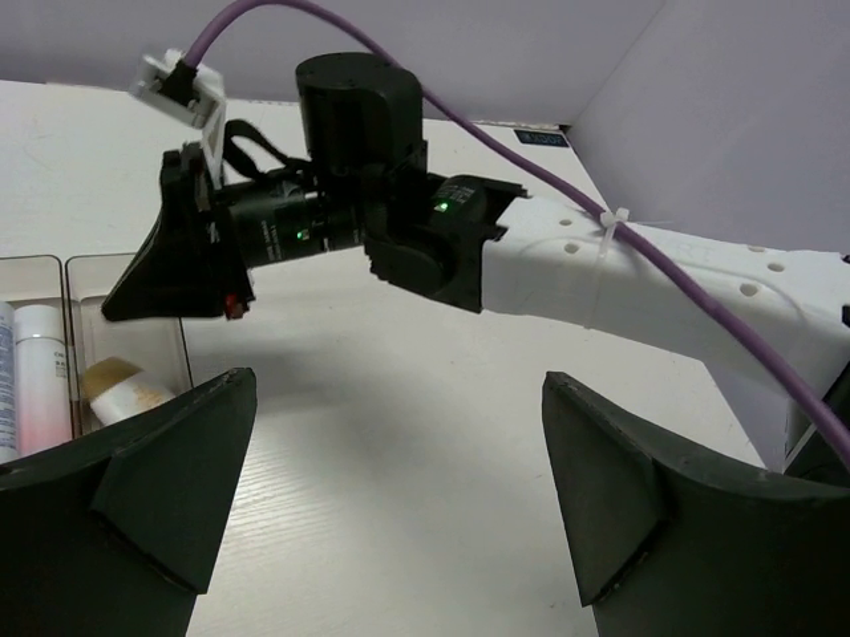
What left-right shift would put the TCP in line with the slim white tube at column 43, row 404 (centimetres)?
left: 26.1 cm

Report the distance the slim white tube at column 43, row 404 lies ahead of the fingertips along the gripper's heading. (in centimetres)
10.5 cm

